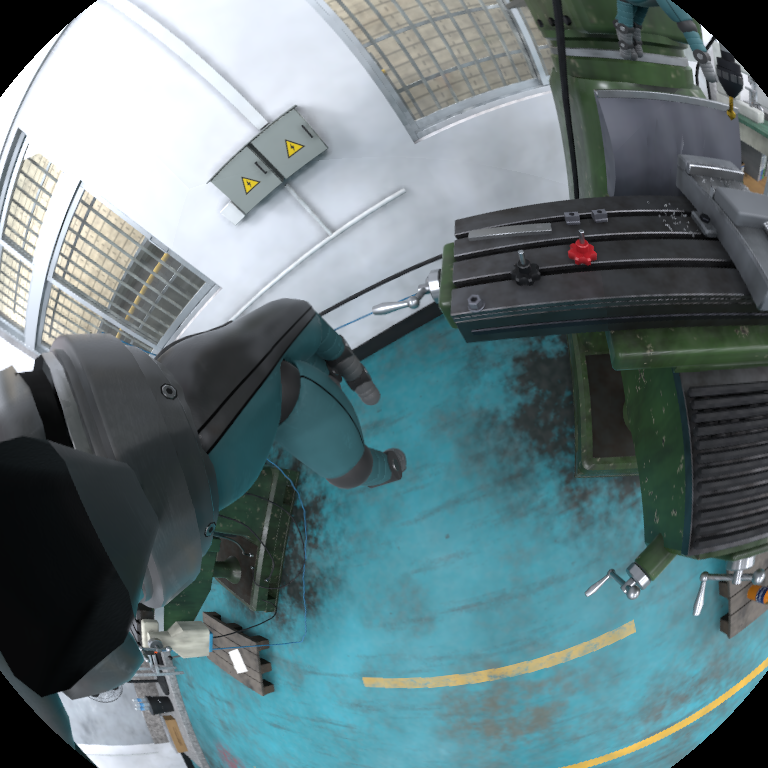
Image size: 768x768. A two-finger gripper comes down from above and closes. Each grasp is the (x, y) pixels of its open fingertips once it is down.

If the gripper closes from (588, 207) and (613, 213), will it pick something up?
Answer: No

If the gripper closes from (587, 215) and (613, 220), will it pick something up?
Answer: Yes

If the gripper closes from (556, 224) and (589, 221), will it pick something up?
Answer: Yes

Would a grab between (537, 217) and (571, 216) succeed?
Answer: No

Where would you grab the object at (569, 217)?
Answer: [[558, 214], [588, 227]]

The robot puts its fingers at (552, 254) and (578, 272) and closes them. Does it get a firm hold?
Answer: No

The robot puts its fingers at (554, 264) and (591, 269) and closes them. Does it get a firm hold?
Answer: No

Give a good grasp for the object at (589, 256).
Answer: [[565, 245], [599, 249]]

